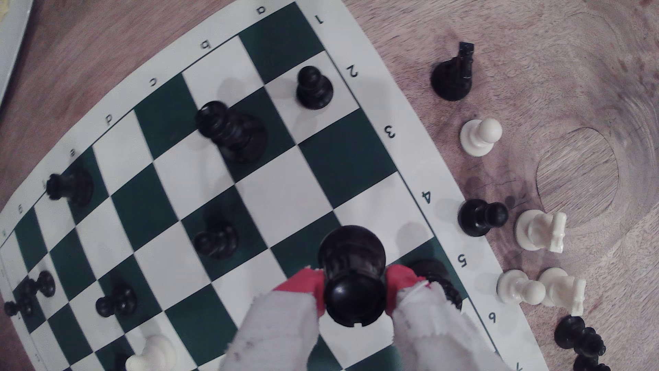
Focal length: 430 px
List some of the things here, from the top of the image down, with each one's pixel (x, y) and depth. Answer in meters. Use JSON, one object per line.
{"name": "black chess pawn", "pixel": [451, 80], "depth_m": 0.193}
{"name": "black chess pawn", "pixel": [314, 91], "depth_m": 0.201}
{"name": "white chess piece", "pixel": [477, 137], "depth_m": 0.199}
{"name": "black chess pawn", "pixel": [240, 137], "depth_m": 0.184}
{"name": "black chess pawn", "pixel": [77, 187], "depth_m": 0.202}
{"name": "black chess pawn", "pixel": [476, 217], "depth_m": 0.197}
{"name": "chess board", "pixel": [142, 227], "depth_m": 0.214}
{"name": "white chess piece", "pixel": [535, 229], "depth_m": 0.190}
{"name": "black chess pawn", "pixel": [220, 240], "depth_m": 0.196}
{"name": "black chess pawn", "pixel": [45, 283], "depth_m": 0.207}
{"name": "white chess piece", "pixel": [514, 286], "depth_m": 0.196}
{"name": "white chess piece", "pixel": [564, 290], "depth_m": 0.182}
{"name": "black chess pawn", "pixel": [122, 300], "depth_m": 0.203}
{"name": "black chess pawn", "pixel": [571, 332], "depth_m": 0.193}

